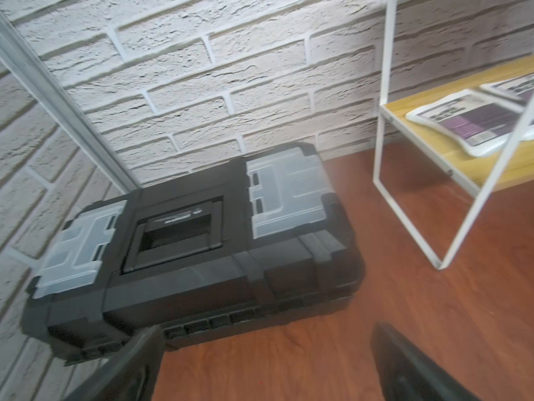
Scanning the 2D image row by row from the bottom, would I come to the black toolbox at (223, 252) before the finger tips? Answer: No.
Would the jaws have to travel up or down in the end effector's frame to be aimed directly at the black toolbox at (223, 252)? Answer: The gripper should go down.
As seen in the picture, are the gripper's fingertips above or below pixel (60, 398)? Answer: The gripper's fingertips appear above pixel (60, 398) in the picture.
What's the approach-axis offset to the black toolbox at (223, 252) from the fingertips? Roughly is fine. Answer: 132 mm or so.
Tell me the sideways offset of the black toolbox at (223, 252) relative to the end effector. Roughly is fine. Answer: That's 49 mm to the left.
